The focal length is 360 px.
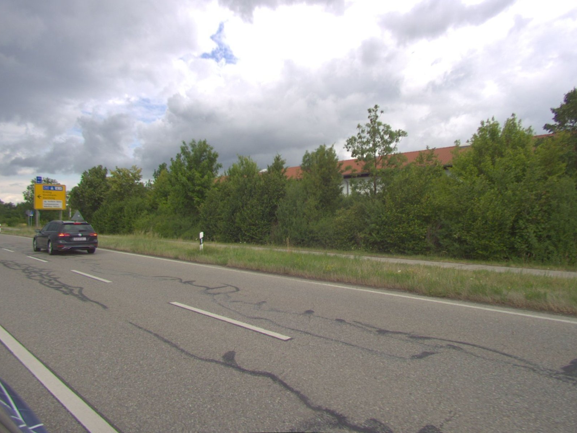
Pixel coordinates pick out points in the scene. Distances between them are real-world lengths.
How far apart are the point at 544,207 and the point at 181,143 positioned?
26369mm

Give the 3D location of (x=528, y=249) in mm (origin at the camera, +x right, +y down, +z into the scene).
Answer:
(8581, 1148, 12757)

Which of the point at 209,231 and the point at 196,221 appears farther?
the point at 196,221

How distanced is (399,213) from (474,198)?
312 centimetres

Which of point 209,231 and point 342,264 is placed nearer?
point 342,264

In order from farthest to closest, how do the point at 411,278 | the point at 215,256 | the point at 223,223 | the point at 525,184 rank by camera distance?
the point at 223,223 > the point at 525,184 > the point at 215,256 > the point at 411,278

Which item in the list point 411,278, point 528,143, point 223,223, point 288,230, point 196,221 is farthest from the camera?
point 196,221

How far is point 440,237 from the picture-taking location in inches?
594

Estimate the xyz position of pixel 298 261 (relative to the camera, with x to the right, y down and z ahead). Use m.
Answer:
(0.30, 1.39, 11.39)

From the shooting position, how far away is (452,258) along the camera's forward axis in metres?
14.4

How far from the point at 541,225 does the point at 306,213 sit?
10884 millimetres

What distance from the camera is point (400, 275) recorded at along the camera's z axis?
28.3ft

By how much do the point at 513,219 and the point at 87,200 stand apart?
4527cm

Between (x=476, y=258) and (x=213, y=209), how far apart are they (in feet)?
57.2

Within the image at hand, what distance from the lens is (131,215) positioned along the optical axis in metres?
35.7

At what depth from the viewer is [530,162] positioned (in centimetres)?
1312

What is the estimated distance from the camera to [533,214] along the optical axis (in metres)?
13.4

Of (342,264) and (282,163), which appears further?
(282,163)

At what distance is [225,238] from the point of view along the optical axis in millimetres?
24375

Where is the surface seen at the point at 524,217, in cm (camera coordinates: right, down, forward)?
(869, 3, 1319)

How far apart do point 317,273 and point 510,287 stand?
14.6 ft

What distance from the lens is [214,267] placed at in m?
12.3

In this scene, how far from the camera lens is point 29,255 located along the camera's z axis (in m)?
16.6
